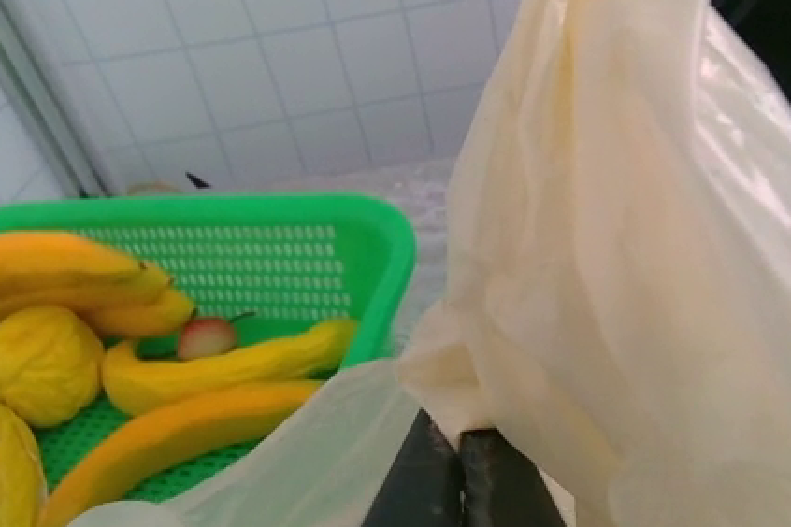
Input: Does dragging the pink fruit at 206,337 leftward take it away from the middle of the image?
[A] yes
[B] no
Output: A
Input: If you cut the picture in two and binned the half with the lemon, which half, left or right, did you bin?
[A] right
[B] left
Output: B
Input: Exchanging the lemon with the pink fruit at 206,337, does the pink fruit at 206,337 travel toward the image's left or right side?
[A] right
[B] left
Output: B
